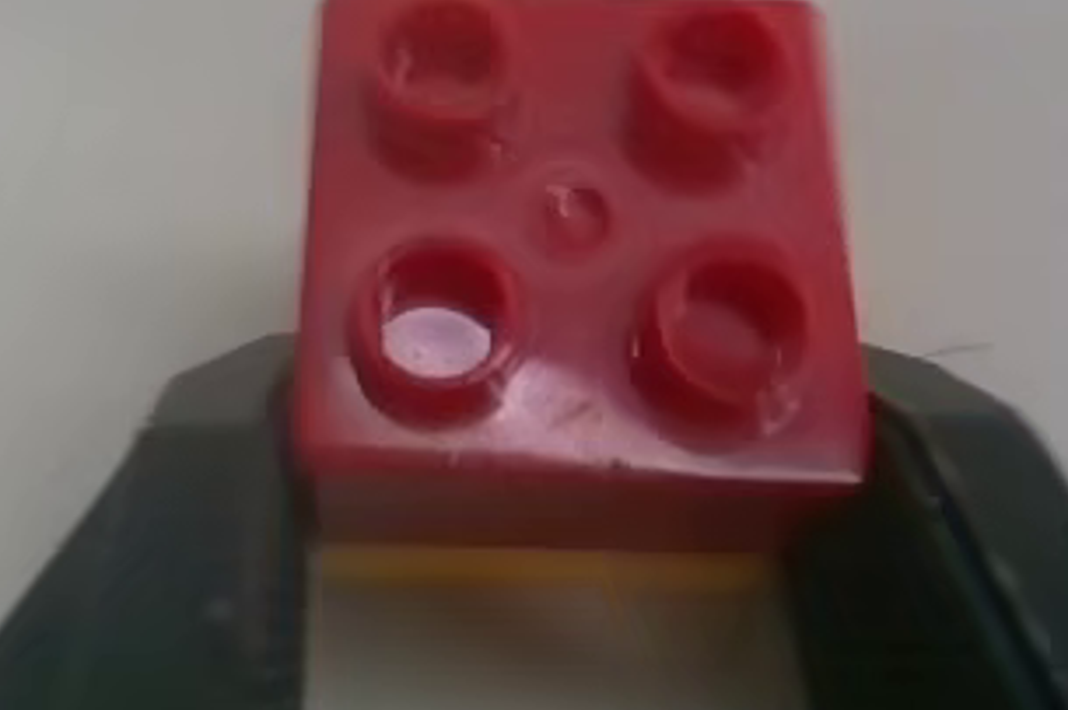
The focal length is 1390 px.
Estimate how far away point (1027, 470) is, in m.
0.07
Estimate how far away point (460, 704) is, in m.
0.09
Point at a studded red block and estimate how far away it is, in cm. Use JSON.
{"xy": [579, 260], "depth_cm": 8.2}
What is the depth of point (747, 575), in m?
0.09
